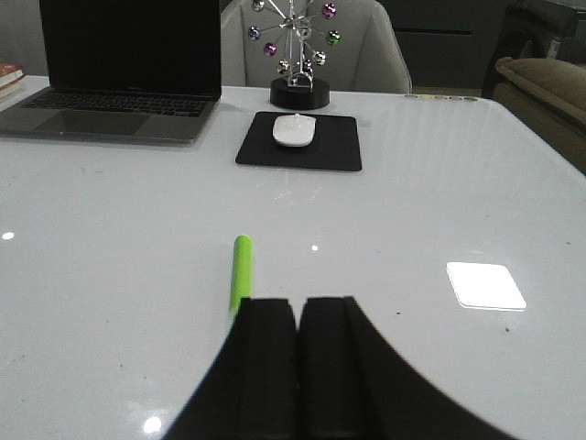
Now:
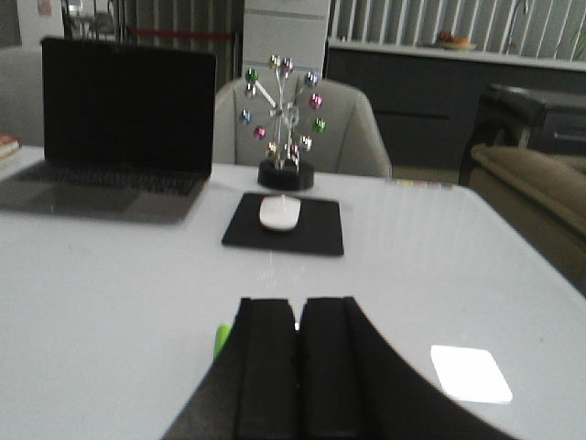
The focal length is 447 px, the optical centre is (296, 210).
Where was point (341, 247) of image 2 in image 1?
[360, 163]
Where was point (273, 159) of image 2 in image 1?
[285, 77]
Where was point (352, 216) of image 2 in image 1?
[369, 133]
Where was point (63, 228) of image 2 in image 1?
[75, 153]
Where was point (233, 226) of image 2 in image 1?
[246, 146]
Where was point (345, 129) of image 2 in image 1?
[361, 42]
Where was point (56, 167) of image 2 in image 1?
[62, 93]
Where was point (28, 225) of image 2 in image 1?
[40, 151]
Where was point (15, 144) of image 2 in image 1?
[19, 72]
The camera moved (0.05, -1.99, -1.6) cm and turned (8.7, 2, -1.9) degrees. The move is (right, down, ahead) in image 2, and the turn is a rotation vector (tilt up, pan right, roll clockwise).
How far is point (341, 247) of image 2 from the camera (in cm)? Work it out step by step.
Same point in image 1: (360, 163)
Lens distortion: small
Without the rotation = (360, 163) rotated by (-8.7, -2, 1.9) degrees = (344, 233)
Parallax in y = 233 - 247 = -14 px
Pixels from centre = 233 - 210 = 23 px
Depth = (focal length × move down - pixels from centre × move ahead) / parallax = (447 × (-1.99) - 23 × (-1.6)) / (-14) = (-889.53 - (-36.8)) / (-14) = -852.73 / (-14) = 60.9 cm
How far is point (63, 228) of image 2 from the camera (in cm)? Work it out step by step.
Same point in image 1: (75, 153)
Lens distortion: small
Without the rotation = (75, 153) rotated by (-8.7, -2, 1.9) degrees = (58, 213)
Parallax in y = 213 - 228 = -15 px
Pixels from centre = 213 - 210 = 3 px
Depth = (focal length × move down - pixels from centre × move ahead) / parallax = (447 × (-1.99) - 3 × (-1.6)) / (-15) = (-889.53 - (-4.8)) / (-15) = -884.73 / (-15) = 59.0 cm
